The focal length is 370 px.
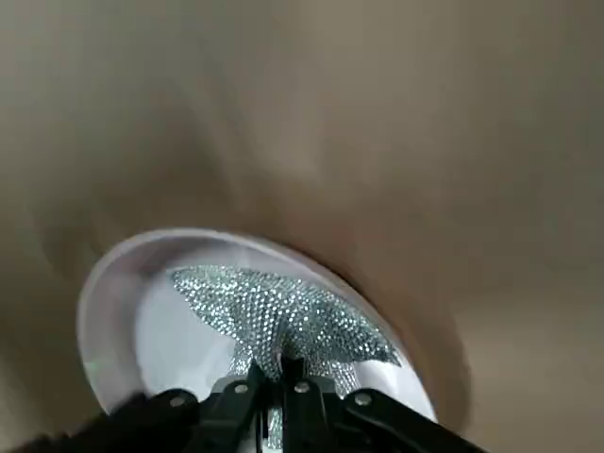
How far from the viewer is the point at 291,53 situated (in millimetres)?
125

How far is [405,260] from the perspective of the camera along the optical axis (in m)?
0.139

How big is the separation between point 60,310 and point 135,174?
0.136 metres

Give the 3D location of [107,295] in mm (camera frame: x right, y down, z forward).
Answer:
(-103, 36, 191)

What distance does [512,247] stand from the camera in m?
0.123

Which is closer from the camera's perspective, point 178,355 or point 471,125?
point 471,125

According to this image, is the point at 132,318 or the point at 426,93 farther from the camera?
the point at 132,318

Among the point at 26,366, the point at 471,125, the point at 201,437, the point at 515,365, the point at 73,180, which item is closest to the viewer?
the point at 201,437

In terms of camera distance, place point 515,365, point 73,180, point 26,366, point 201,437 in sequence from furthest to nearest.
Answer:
1. point 26,366
2. point 73,180
3. point 515,365
4. point 201,437

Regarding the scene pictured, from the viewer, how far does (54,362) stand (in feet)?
0.898

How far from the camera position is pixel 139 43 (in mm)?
145

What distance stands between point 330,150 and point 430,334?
0.083 m

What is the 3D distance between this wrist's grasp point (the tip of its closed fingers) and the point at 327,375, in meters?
0.022

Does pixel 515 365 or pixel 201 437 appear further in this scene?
pixel 515 365

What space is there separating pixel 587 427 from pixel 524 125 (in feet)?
0.385

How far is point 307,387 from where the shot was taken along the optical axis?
10.7cm

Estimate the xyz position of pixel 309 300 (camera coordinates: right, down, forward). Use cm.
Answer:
(0.2, 2.6, 13.0)

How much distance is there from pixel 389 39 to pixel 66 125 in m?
0.156

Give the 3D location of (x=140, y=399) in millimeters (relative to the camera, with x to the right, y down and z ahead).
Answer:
(-102, 108, 227)

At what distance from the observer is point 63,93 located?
0.169 meters

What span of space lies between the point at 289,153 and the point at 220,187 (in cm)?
3.7

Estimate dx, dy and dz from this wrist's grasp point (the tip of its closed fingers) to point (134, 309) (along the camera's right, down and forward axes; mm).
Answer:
(-86, -9, 49)

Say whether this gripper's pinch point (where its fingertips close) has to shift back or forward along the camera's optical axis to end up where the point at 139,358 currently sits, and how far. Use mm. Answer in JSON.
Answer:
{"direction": "forward", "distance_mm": 67}

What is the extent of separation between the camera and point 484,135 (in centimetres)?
11.3

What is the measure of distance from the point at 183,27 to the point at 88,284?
0.131 m

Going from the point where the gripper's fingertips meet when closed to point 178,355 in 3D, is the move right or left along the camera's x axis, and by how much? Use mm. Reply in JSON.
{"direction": "left", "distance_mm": 63}

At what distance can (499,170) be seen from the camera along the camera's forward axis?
0.378ft
